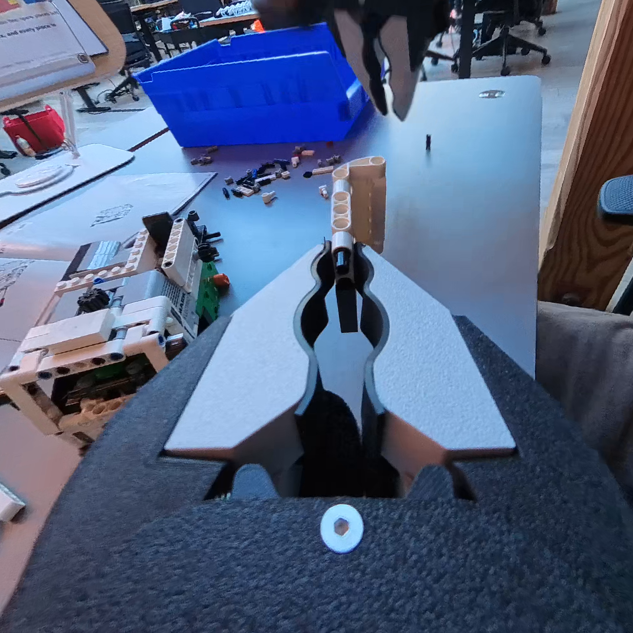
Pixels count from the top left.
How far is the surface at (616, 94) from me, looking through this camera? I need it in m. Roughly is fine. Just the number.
0.53
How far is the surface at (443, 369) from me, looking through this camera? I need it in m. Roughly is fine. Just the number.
0.08
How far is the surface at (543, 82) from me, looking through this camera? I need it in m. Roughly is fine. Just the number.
2.25
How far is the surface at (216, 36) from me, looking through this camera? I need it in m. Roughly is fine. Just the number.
2.80
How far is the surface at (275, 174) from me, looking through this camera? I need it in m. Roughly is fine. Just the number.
0.40
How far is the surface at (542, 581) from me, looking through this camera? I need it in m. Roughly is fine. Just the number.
0.05
